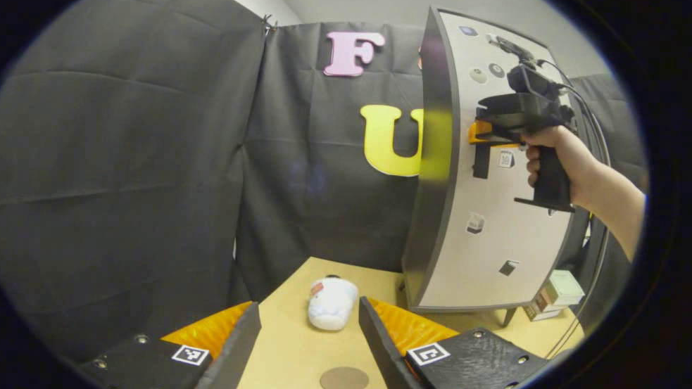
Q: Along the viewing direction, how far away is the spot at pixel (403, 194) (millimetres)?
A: 716
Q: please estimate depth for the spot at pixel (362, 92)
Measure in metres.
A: 0.671
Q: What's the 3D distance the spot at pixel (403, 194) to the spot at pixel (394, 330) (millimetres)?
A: 648
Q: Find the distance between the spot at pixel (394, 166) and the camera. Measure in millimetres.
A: 700
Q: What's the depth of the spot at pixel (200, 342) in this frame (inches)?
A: 2.5
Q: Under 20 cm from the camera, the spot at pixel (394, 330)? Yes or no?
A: Yes
